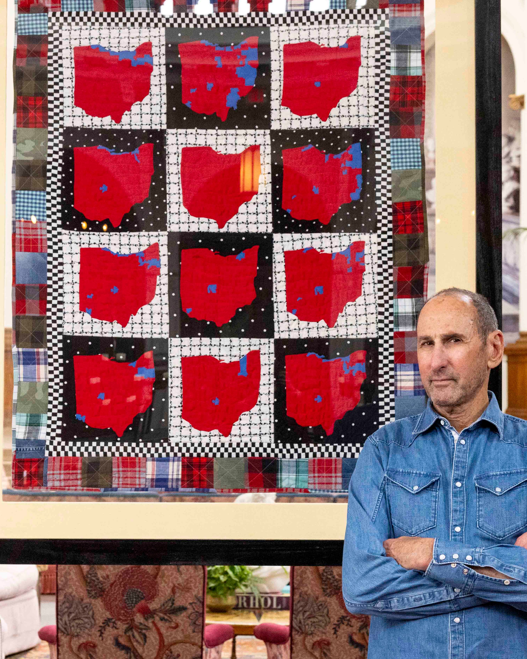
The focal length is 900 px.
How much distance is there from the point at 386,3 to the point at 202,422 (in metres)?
1.17

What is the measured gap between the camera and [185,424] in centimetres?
227

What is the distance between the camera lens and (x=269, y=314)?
2.30m

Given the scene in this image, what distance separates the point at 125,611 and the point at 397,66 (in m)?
2.11

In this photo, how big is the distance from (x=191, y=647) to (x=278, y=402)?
1427mm

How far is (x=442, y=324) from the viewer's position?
5.75 ft

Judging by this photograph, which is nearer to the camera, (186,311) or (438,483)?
(438,483)

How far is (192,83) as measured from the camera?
2322mm

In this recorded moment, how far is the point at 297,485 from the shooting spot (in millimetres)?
2244

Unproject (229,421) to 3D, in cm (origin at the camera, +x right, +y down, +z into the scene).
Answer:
(-9, 23, 227)

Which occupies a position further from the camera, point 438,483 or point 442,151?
point 442,151

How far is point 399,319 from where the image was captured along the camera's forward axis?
90.5 inches

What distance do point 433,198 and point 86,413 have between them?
3.57 feet

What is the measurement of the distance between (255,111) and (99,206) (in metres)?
0.47

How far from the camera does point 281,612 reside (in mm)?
4416

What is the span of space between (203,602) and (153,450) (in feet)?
4.00

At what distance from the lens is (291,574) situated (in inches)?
128

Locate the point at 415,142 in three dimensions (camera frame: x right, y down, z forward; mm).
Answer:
(391, -479, 2314)

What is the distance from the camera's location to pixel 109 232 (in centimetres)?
231

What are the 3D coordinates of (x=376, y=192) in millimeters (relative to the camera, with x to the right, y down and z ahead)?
(290, -350, 2310)
